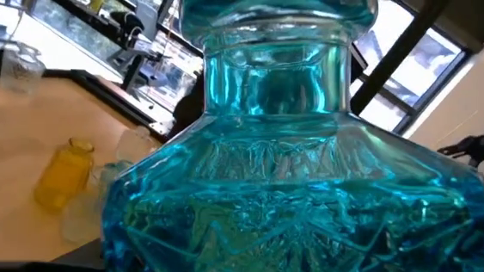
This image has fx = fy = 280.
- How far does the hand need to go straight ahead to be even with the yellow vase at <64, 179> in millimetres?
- Looks like 272 mm.
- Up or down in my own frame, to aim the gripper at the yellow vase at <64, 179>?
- The gripper should go down.
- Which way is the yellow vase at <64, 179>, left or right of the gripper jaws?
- Should be left.
